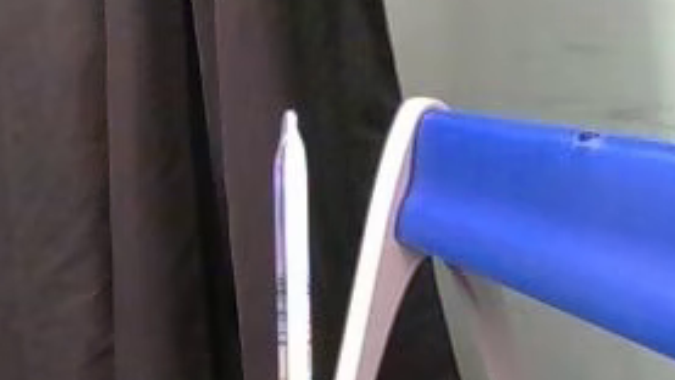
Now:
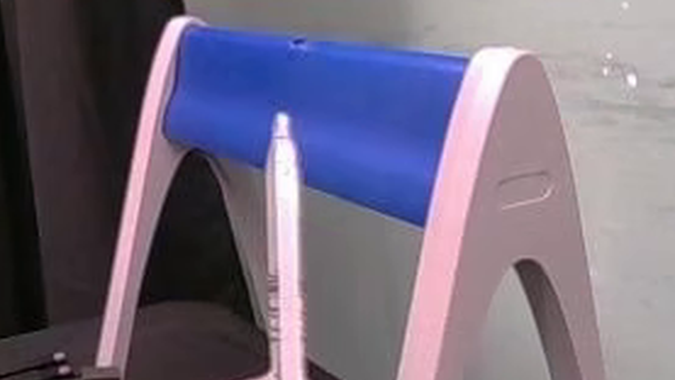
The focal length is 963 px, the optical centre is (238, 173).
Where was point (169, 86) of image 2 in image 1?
[403, 181]
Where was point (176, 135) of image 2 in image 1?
[413, 241]
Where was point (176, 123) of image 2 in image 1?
[413, 227]
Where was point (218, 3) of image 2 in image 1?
[425, 67]
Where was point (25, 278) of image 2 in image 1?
[221, 366]
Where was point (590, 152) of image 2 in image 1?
out of view
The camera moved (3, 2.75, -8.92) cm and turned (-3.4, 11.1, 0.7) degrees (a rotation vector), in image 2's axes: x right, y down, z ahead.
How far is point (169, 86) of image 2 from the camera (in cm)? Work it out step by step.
Same point in image 1: (403, 181)
Lens distortion: small
With the camera's turn undone = (403, 181) rotated by (3.4, -11.1, -0.7) degrees = (215, 123)
Parallax in x = 215 - 169 = 46 px
Pixels from centre = 215 - 238 = -23 px
Depth = (focal length * move right - pixels from centre * move ahead) / parallax = (963 * 3 - (-23) * (-8.92)) / 46 = (2889 - 205.16) / 46 = 2683.84 / 46 = 58.3 cm
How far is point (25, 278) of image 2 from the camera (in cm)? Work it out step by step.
Same point in image 1: (221, 366)
Lens distortion: small
With the camera's turn undone = (221, 366) rotated by (3.4, -11.1, -0.7) degrees = (35, 312)
Parallax in y = 312 - 278 = 34 px
Pixels from centre = 312 - 173 = 139 px
Depth = (focal length * move down - pixels from centre * move ahead) / parallax = (963 * 2.75 - 139 * (-8.92)) / 34 = (2648.25 - (-1239.88)) / 34 = 3888.13 / 34 = 114.4 cm
